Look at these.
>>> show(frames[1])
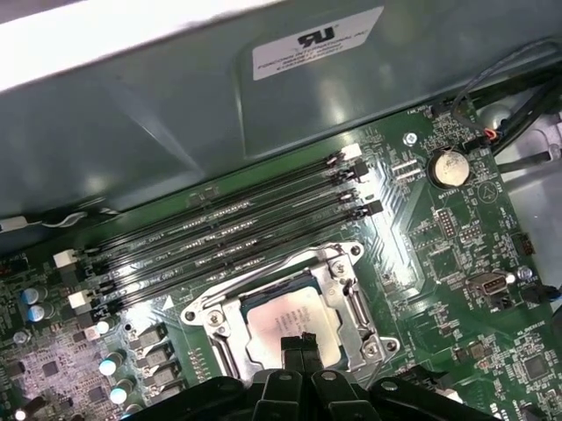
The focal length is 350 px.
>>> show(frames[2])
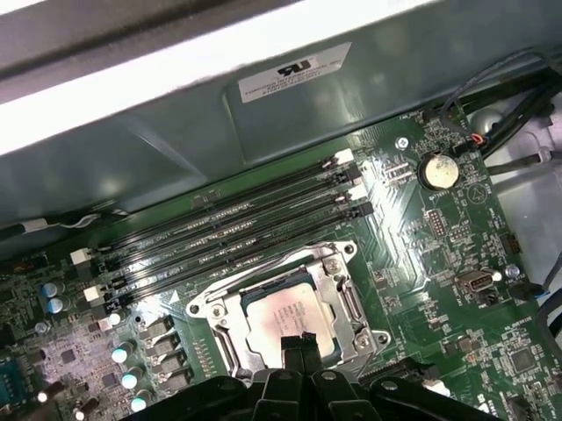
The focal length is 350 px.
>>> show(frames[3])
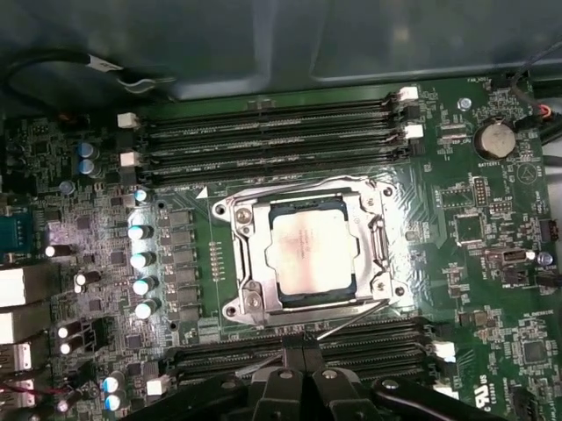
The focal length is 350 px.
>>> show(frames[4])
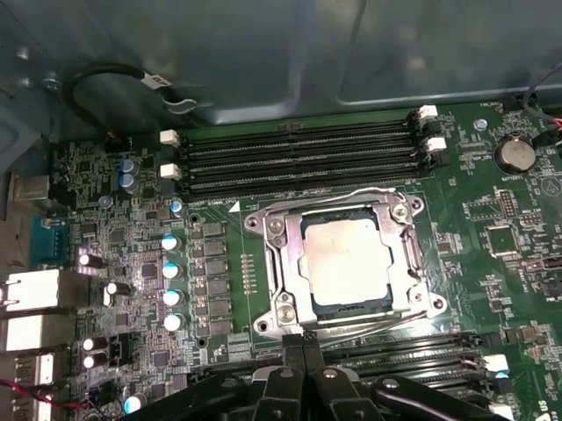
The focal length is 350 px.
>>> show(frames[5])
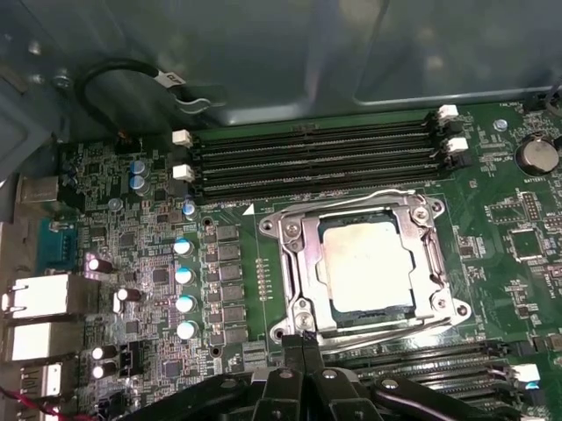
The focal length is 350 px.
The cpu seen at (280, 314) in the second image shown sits 19.1 centimetres from the camera.
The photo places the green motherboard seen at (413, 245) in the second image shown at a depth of 20.4 centimetres.
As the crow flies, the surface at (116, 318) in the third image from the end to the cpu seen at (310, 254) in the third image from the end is 11.0 centimetres.
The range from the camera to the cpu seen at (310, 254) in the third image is 18.5 centimetres.
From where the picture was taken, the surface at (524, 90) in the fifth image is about 20.7 centimetres away.
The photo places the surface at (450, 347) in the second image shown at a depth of 20.3 centimetres.
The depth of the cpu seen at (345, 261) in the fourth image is 18.3 centimetres.
